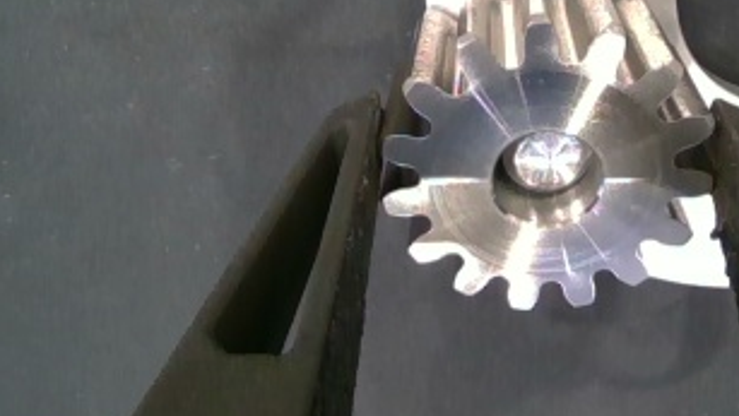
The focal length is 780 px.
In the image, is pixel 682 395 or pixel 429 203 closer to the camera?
pixel 429 203

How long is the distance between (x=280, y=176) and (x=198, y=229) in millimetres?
23

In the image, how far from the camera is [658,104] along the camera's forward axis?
105 mm

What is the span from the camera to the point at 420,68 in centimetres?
11.2

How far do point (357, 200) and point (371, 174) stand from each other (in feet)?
0.04

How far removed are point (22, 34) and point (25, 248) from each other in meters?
0.05

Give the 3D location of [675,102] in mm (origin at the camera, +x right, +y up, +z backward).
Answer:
(44, 15, -108)

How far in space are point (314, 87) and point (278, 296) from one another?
0.07m

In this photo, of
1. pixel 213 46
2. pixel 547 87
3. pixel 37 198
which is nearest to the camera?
pixel 547 87

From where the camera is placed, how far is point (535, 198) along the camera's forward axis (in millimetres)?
119

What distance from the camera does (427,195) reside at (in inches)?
4.62

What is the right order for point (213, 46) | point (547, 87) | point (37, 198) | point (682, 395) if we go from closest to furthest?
point (547, 87)
point (213, 46)
point (37, 198)
point (682, 395)

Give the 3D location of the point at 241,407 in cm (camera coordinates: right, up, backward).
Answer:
(-1.1, -1.8, -7.5)

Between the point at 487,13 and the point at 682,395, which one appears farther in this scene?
the point at 682,395

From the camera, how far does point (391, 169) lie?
0.12 m

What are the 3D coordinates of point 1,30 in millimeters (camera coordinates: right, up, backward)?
(-69, 34, -156)

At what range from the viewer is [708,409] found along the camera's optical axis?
0.20 m

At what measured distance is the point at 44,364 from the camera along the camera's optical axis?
0.659ft

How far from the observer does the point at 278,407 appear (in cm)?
7.4

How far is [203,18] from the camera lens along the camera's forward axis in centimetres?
15.1

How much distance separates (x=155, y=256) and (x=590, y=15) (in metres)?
0.11

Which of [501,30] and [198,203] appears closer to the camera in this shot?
[501,30]

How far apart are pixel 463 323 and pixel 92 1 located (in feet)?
0.35
